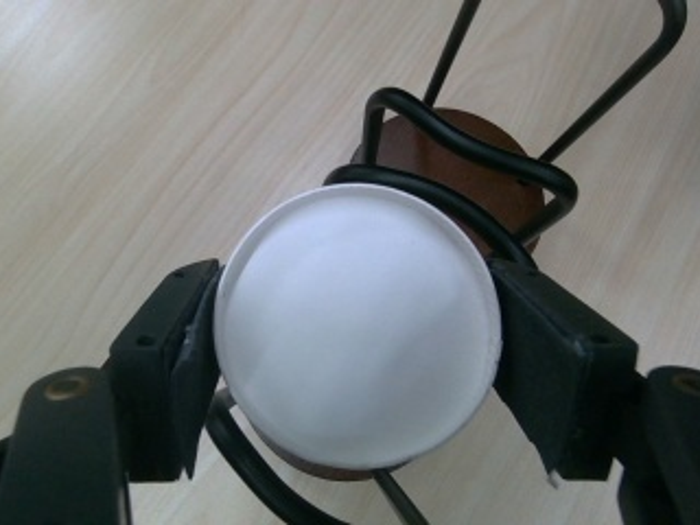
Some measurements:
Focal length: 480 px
### Is the white paper cup small enough across to fit a 3 in opening? Yes or no?
Yes

### What depth would a depth sensor at the camera report for the white paper cup?
3.4 in

